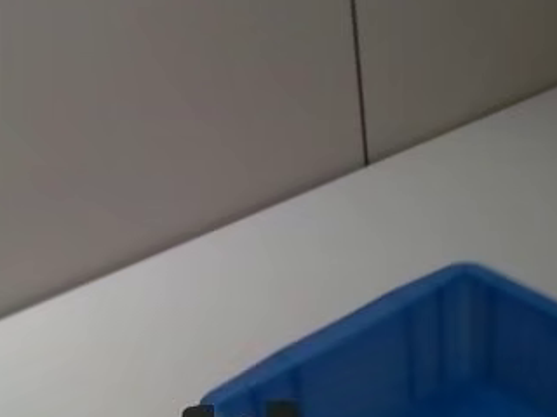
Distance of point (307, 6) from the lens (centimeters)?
59.8

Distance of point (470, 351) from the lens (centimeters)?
39.3

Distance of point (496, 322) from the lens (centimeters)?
37.3

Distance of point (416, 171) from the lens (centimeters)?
66.6

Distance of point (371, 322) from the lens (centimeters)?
34.3

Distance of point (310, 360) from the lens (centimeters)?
32.5

